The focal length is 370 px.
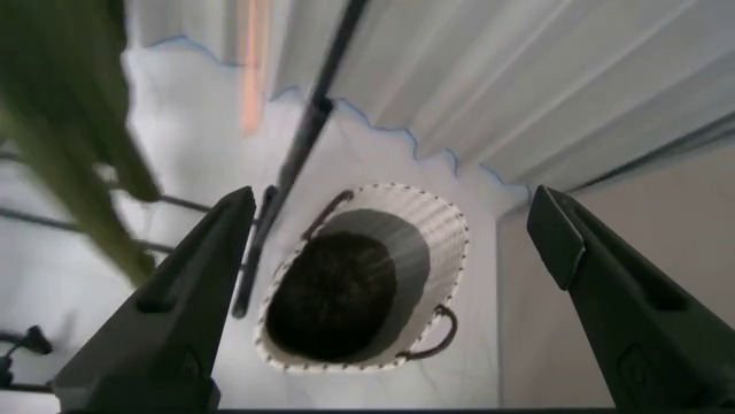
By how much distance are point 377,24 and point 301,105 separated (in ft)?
1.473

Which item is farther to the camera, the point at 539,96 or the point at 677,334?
the point at 539,96

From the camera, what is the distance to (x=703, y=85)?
0.977 meters

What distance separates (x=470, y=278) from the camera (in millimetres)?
1406

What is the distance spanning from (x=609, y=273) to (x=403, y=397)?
1.164 m

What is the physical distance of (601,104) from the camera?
1097 millimetres

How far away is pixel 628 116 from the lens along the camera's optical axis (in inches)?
44.13

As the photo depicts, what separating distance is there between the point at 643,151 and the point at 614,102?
26.6cm

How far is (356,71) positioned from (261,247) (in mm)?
641

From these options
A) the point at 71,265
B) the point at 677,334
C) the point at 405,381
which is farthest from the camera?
the point at 405,381

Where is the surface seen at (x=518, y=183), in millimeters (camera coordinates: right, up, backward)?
(658, 101, -1579)

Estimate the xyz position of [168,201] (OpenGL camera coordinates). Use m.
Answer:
(-0.565, 0.015, -1.073)

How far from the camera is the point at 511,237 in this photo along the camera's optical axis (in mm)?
1446

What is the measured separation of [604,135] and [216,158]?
1.262m

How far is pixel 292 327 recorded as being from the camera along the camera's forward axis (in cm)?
105.2

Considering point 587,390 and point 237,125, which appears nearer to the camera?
point 587,390

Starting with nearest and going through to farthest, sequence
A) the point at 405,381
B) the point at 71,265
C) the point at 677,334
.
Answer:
the point at 677,334 < the point at 71,265 < the point at 405,381

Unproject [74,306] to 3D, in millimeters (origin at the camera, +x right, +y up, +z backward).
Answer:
(-721, -248, -918)

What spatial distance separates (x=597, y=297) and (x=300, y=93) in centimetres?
133.1

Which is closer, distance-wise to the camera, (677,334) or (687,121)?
(677,334)

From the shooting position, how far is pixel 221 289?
158 mm

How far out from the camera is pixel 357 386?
111.3 centimetres

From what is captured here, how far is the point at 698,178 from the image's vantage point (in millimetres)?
931
